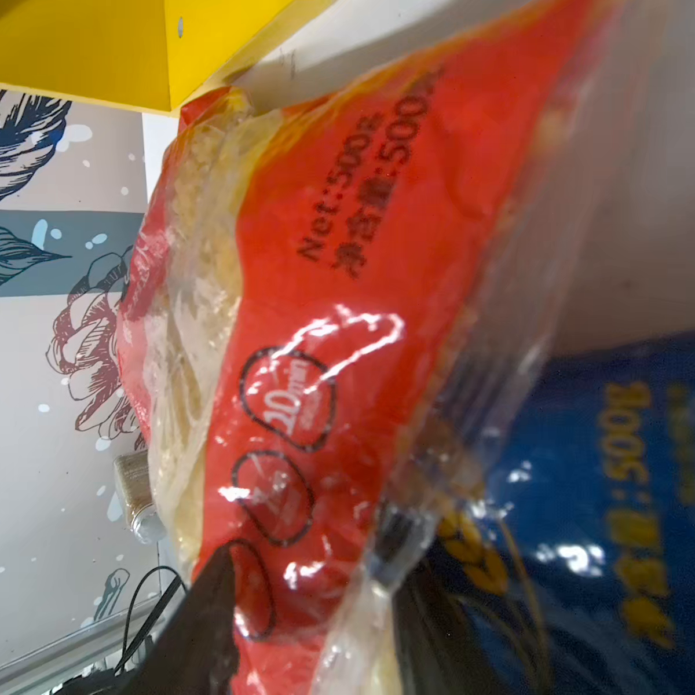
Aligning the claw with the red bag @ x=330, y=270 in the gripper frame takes 0cm to the right and 7cm up.
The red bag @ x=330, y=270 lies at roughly 7cm from the camera.
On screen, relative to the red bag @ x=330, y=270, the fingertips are lower.
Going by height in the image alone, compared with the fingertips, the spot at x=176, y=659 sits lower.
